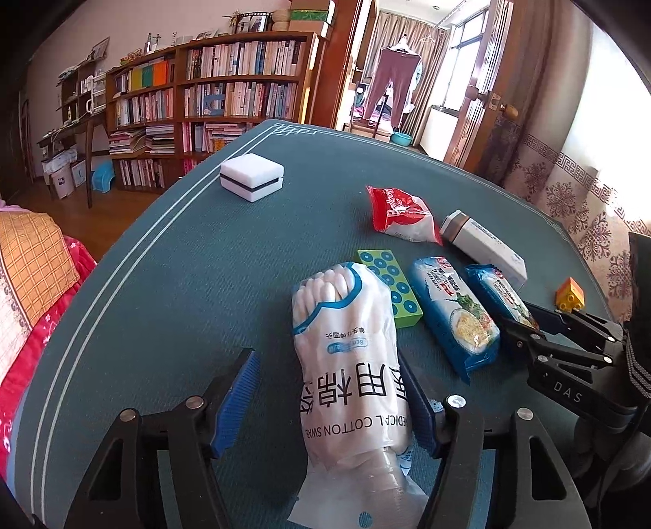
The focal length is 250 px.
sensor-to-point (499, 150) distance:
73.1 centimeters
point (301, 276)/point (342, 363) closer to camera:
point (342, 363)
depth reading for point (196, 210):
20.6 centimeters
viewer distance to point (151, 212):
19.5 centimeters
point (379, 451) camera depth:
6.8 centimeters
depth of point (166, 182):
143.6 centimeters
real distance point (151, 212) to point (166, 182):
173.4 centimeters
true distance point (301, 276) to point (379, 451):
12.9 centimeters
